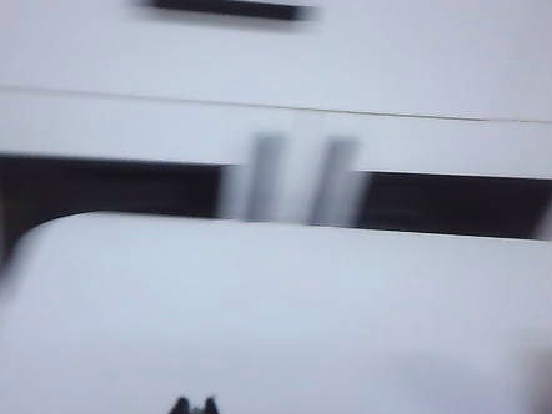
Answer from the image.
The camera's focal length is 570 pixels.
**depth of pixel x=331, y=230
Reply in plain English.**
The distance from the camera to pixel x=331, y=230 is 61.5 centimeters.

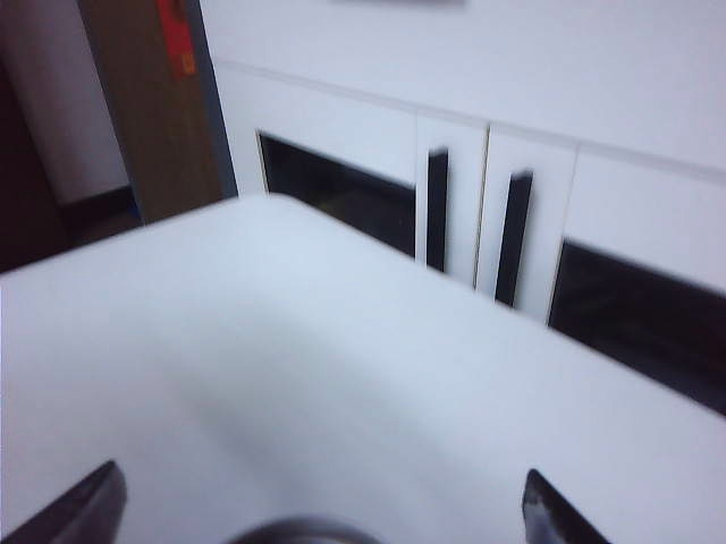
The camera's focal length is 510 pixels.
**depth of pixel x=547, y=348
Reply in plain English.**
The distance from the camera to pixel x=547, y=348 is 34.4 centimeters.

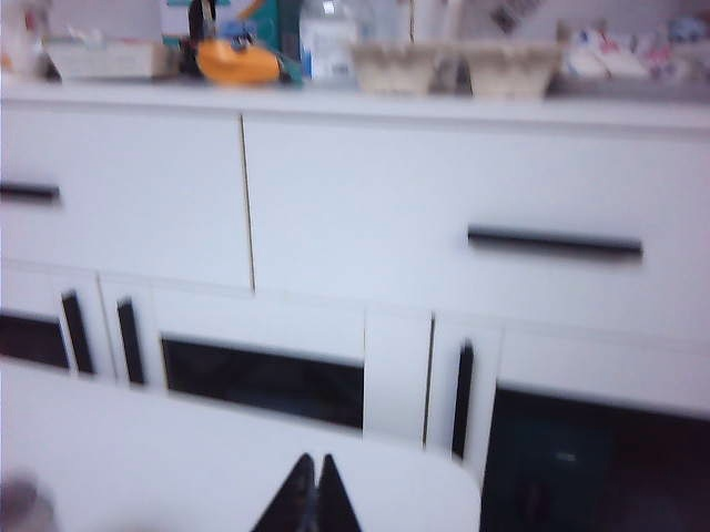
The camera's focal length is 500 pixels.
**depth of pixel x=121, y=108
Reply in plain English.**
The distance from the camera to pixel x=121, y=108 is 51.8 centimeters.

